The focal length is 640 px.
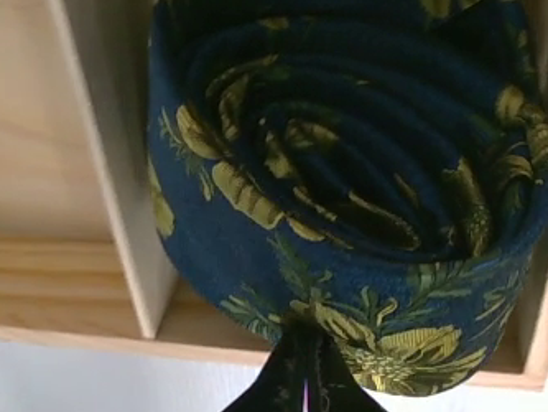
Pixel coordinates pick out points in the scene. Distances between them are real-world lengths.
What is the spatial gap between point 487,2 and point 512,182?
0.150 feet

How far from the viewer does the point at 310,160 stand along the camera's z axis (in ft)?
0.45

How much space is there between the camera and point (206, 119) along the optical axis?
13.8cm

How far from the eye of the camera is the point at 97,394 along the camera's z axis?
29.6 centimetres

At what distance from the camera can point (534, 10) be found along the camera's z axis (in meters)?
0.16

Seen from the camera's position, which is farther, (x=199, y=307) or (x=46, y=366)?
(x=46, y=366)

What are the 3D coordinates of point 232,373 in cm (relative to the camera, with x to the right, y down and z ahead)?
(-1.7, 7.0, 26.7)

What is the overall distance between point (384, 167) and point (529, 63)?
4.1 cm

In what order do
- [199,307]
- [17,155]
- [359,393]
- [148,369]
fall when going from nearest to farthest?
[359,393] < [199,307] < [17,155] < [148,369]

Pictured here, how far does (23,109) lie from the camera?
20.8cm

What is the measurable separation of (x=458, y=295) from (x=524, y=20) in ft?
0.22

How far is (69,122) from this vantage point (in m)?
0.21

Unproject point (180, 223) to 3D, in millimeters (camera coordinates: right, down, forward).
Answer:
(-21, 4, 147)

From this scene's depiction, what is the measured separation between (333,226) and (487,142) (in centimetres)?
3.9

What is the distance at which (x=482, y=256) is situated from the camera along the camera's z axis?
12.1cm

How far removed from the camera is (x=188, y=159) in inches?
5.39

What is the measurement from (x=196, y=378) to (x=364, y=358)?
157 millimetres

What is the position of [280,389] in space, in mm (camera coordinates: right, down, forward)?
(1, 30, 105)

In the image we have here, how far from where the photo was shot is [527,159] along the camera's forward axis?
0.423 feet

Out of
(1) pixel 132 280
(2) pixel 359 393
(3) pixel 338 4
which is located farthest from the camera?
(1) pixel 132 280

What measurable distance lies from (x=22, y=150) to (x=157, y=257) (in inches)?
2.61

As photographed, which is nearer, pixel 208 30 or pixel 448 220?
pixel 448 220

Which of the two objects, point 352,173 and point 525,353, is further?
point 525,353
